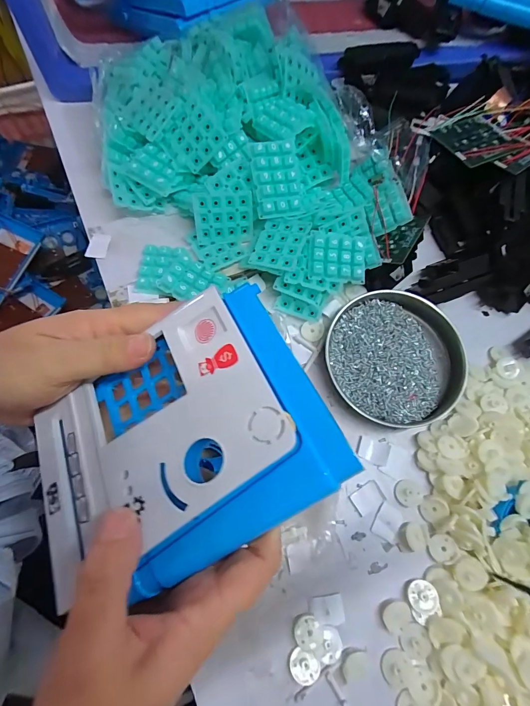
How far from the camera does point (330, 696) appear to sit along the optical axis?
0.868 ft

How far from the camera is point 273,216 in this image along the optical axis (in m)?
0.364

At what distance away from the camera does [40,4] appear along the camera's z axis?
380 mm

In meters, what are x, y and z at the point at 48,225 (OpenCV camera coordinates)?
(-0.458, -0.270, 0.739)

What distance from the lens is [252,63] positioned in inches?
15.94

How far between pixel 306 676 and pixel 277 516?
18.9 cm

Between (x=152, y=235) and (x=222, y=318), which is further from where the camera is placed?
(x=152, y=235)

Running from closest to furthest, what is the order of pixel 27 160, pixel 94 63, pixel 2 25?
1. pixel 94 63
2. pixel 27 160
3. pixel 2 25

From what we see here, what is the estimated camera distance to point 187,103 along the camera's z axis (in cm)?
35.8

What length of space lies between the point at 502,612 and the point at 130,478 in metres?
0.309

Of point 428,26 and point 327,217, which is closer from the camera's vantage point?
point 327,217

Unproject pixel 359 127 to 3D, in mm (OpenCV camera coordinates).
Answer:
(106, -254, 394)

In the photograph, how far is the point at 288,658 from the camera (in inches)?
10.69

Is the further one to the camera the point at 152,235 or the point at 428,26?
the point at 428,26

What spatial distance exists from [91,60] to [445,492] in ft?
2.113

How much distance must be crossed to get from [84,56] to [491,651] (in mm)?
745

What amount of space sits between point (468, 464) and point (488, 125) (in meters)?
0.372

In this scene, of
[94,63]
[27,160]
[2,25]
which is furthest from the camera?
[2,25]

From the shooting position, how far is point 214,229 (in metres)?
0.368

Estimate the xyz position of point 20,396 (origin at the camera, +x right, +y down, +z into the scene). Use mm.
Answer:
(-132, 24, 189)

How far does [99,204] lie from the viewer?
1.317 ft

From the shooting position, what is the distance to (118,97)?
39.3 cm

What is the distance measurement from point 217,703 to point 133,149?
509 millimetres
